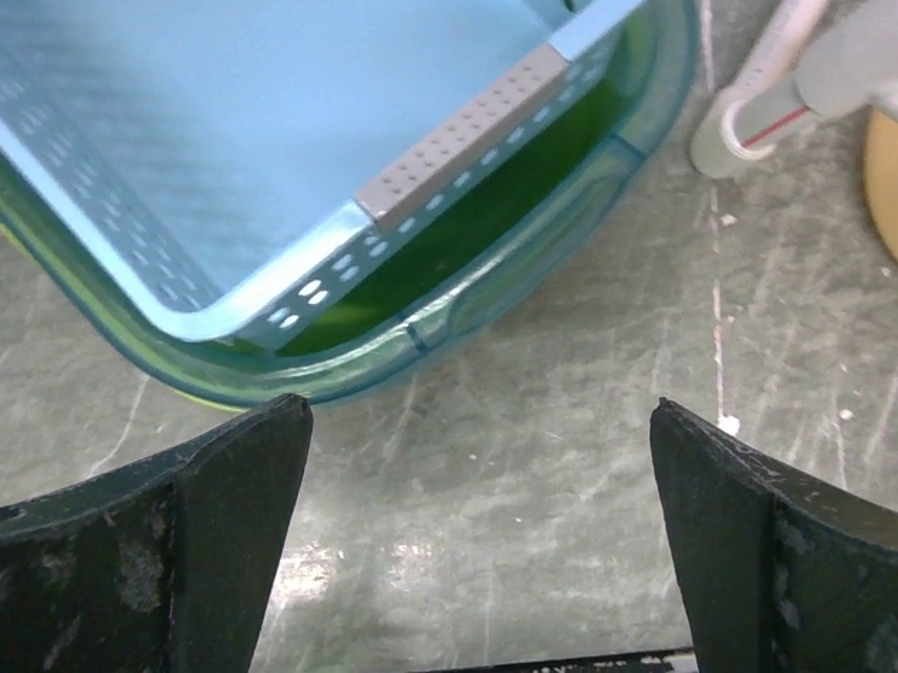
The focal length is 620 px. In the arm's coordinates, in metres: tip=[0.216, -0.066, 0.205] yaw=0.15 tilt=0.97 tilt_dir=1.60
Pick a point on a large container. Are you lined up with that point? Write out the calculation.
Large container: pixel (476, 283)
Spot straight below the gripper: (435, 392)
Gap right in the picture ≈ 0.005 m
Gap up in the picture ≈ 0.039 m
Picture right, in the arm's axes = (cos(yaw), sin(yaw)) = (cos(0.15), sin(0.15)) = (0.989, 0.149)
Picture up, in the arm's axes = (-sin(yaw), cos(yaw)) = (-0.149, 0.989)
Move = gap right × picture right + gap up × picture up = 0.005 × (0.989, 0.149) + 0.039 × (-0.149, 0.989) = (-0.001, 0.039) m
New position = tip + move = (0.216, -0.066) + (-0.001, 0.039) = (0.215, -0.027) m
Length of the move = √((-0.001)² + 0.039²) = 0.039 m
Lined up (within 0.02 m)? 0.039 ≥ 0.02, so no
